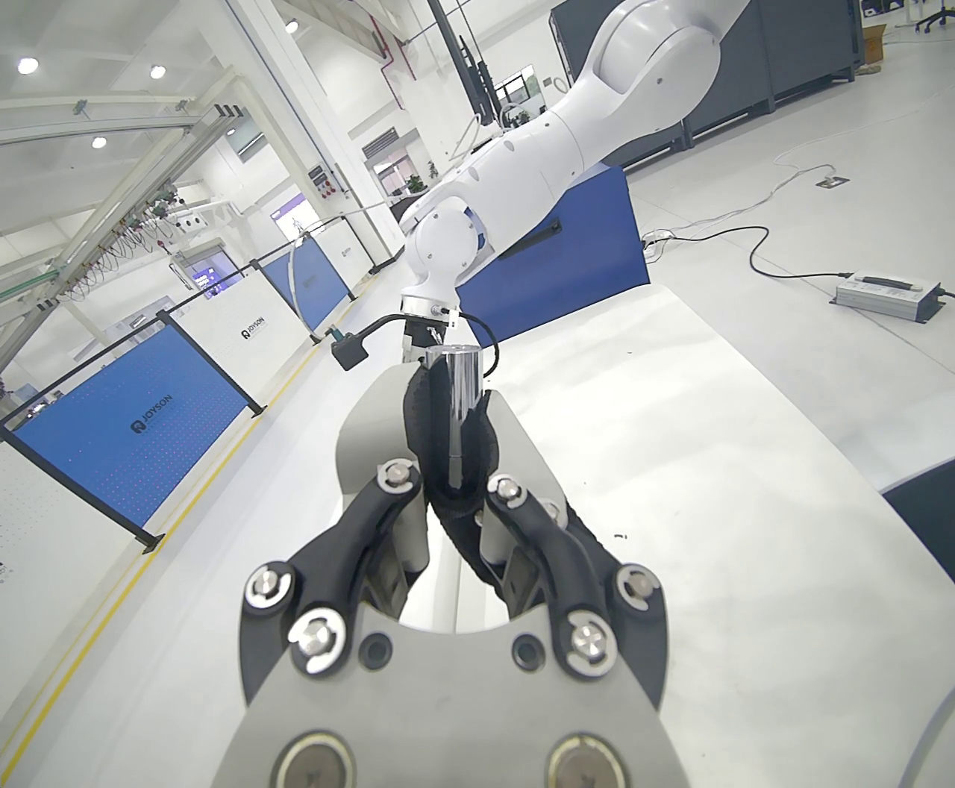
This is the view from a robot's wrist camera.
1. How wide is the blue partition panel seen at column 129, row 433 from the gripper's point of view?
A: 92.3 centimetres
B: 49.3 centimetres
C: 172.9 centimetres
A: 92.3 centimetres
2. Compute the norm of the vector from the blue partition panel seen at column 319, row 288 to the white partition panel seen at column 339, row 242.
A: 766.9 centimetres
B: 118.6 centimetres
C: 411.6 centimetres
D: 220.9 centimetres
B: 118.6 centimetres
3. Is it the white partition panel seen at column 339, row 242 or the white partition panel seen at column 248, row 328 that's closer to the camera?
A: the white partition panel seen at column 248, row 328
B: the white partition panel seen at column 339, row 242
A: the white partition panel seen at column 248, row 328
